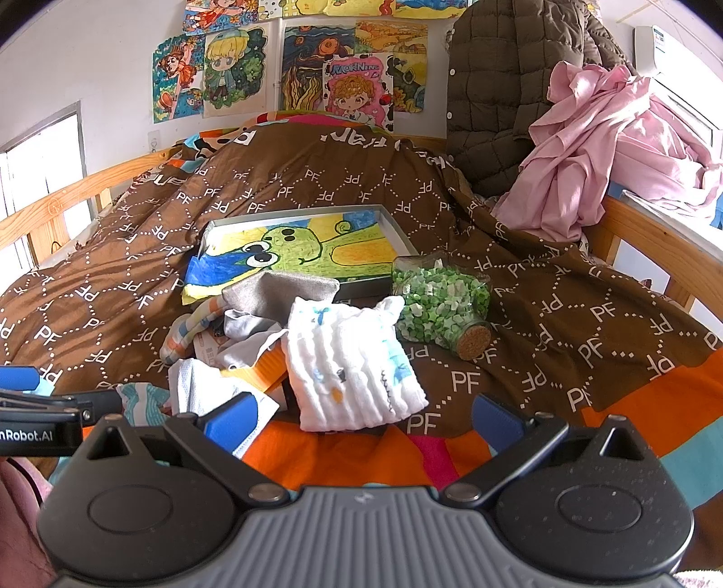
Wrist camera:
**Judging from the image, how far is the tray near x=393, y=232 from the bed near x=642, y=407?**
Around 0.510 meters.

**Please determine whether the tray near x=393, y=232 is closer to the camera than the bed near x=642, y=407. Answer yes or no.**
No.

**When you look at this picture and think about how far things are from the camera, which would you say is nearer, pixel x=429, y=82 or pixel x=391, y=313?**
Pixel x=391, y=313.

**Looking at this photo, what's the depth of pixel x=607, y=525?**
Around 0.038 meters.

**Does pixel x=328, y=299 lie beyond 0.2 meters of the camera? Answer yes or no.**
Yes.

